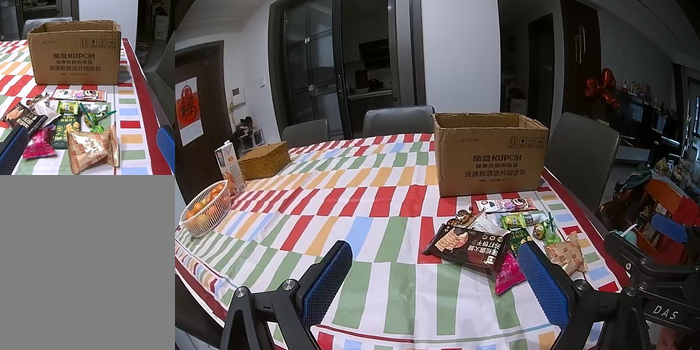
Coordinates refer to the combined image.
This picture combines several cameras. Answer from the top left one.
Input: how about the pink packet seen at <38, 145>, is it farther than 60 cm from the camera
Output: No
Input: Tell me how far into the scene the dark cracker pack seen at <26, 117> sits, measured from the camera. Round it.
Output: Around 27 cm
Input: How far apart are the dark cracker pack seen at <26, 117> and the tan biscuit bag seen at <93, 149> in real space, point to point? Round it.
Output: Around 13 cm
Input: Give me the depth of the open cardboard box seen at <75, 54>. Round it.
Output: Around 37 cm
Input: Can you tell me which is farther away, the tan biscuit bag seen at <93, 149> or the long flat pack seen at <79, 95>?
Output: The long flat pack
